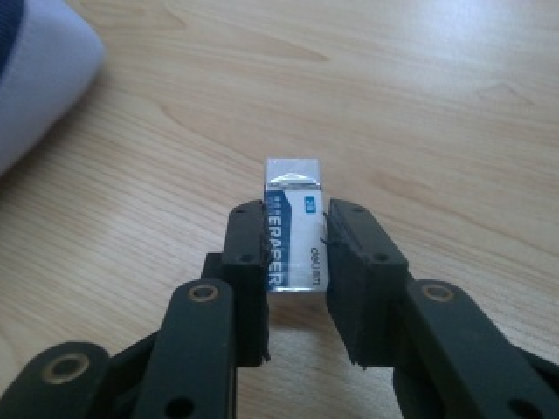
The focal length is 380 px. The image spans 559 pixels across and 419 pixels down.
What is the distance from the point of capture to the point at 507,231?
0.426 ft

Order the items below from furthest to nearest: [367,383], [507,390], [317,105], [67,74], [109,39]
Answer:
[109,39]
[317,105]
[67,74]
[367,383]
[507,390]

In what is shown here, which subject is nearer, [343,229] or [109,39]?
[343,229]

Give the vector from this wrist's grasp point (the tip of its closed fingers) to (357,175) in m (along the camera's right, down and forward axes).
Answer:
(0.024, -0.019, 0.028)

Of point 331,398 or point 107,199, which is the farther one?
point 107,199

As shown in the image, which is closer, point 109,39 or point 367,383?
point 367,383

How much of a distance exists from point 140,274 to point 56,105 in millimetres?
68

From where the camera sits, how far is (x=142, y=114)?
0.512ft

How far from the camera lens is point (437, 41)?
0.568 ft

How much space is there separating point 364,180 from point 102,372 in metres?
0.108

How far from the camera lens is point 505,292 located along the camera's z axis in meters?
0.120

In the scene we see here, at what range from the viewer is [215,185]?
0.139 m

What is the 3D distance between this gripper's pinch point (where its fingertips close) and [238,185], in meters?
0.036

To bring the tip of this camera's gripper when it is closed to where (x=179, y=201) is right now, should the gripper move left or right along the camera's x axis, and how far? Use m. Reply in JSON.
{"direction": "left", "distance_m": 0.040}

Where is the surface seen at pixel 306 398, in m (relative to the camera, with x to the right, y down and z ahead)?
(0.007, 0.053, 0.107)

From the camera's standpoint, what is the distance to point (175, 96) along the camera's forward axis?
0.160 metres

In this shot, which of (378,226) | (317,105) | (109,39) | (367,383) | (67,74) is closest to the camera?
(378,226)

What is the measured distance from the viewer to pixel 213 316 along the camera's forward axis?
6.3 centimetres

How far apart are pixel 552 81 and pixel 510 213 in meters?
0.070

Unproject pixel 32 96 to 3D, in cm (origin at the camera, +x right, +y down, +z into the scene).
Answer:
(-8.2, -3.7, 12.1)

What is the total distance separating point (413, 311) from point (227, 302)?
0.032 metres

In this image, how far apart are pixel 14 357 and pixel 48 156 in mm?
76

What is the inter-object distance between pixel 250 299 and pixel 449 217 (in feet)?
0.287

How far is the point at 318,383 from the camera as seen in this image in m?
0.108

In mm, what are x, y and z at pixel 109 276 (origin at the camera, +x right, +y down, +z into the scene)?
(-57, 22, 123)

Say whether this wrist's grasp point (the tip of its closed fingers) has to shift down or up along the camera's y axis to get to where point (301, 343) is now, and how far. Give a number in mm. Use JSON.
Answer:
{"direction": "down", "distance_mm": 33}

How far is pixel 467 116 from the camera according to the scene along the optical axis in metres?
0.153
